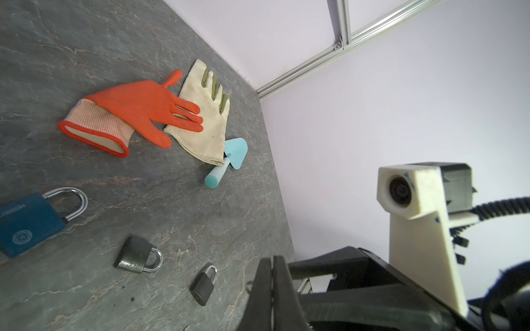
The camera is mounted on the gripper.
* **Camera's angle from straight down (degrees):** 66°
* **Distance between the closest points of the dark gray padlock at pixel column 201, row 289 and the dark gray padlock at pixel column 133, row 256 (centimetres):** 7.2 cm
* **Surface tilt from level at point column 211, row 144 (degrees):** 19°
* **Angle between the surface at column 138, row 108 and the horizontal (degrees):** 3°
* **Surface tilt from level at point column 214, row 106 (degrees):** 7°
